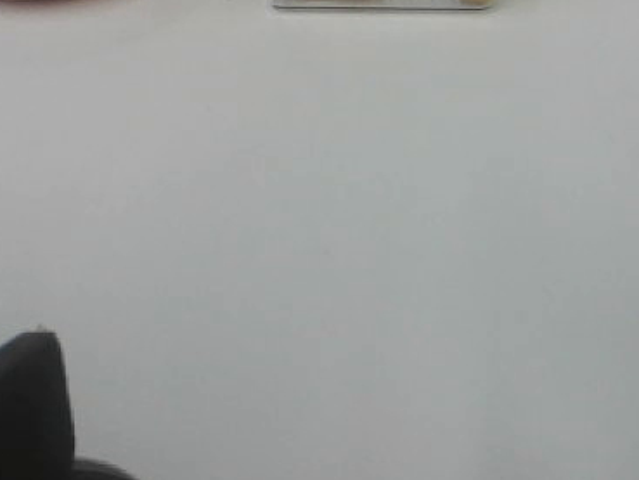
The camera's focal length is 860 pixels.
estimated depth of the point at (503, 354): 34.1cm
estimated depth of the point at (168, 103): 42.3cm
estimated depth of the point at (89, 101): 42.9cm
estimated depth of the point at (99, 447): 34.5cm
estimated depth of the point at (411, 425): 33.3cm
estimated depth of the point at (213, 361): 35.6cm
